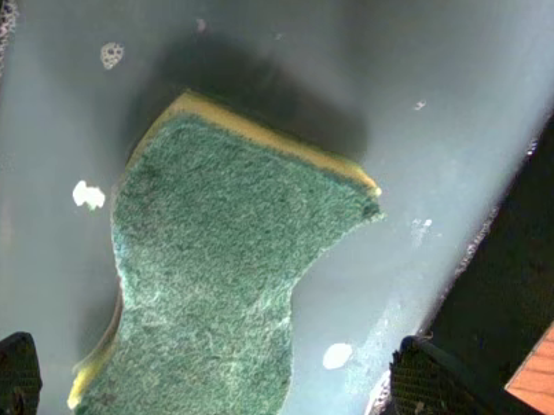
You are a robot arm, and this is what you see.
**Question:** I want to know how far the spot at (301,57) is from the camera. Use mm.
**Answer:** 139

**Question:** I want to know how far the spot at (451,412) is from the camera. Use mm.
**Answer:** 79

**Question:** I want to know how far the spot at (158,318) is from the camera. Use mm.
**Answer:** 129

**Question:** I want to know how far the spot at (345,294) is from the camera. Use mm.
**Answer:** 176

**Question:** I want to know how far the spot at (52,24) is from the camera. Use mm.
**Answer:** 122

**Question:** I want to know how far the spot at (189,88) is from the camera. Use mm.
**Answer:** 136

